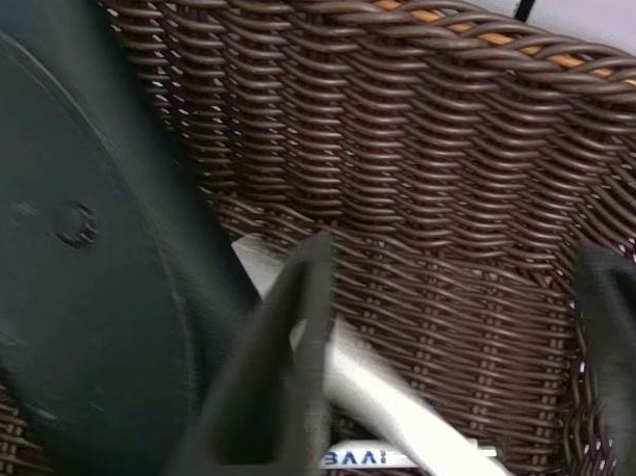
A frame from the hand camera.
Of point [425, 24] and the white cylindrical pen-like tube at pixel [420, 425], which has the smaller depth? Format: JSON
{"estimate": "point [425, 24]"}
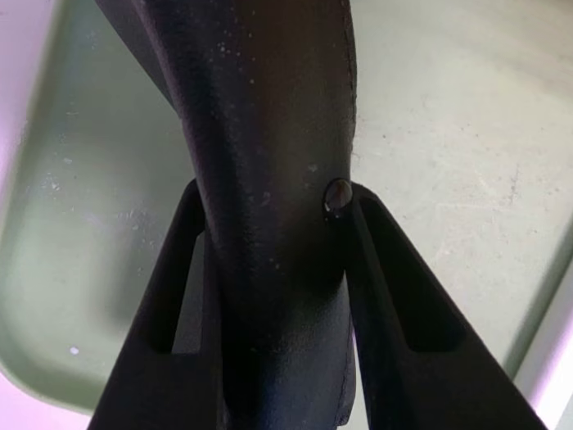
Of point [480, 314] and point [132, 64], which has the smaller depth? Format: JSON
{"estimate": "point [132, 64]"}
